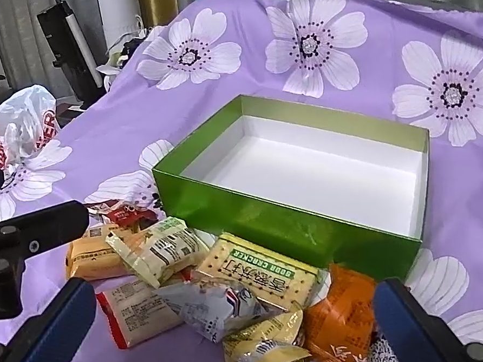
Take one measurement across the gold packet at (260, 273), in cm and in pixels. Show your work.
Actual size ≈ 10.0 cm
Edge pixels: (208, 253), (310, 293)
Size in the image = sqrt((310 - 208)^2 + (293 - 253)^2) = 110 px
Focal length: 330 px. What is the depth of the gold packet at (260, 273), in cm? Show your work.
Distance = focal length * actual size / size in the image = 330 * 10.0 / 110 = 30.0 cm
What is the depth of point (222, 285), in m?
0.240
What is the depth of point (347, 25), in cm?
56.8
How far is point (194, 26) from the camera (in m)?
0.731
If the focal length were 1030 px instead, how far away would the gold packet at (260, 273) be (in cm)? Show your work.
Distance = focal length * actual size / size in the image = 1030 * 10.0 / 110 = 93.6 cm
